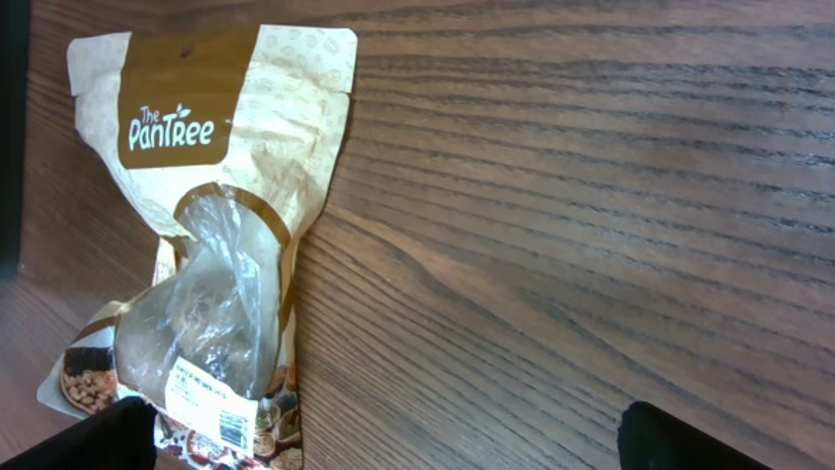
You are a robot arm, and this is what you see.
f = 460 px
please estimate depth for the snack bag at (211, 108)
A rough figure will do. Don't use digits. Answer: One hundred ninety-one millimetres
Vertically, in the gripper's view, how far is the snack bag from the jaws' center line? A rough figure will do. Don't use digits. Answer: Forty-seven millimetres up
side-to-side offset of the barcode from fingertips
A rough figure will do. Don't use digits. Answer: Seventy-seven millimetres to the left
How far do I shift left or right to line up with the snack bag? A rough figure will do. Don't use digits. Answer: Seventy-nine millimetres to the left
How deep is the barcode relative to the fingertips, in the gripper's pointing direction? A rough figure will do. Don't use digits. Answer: Eighty-nine millimetres
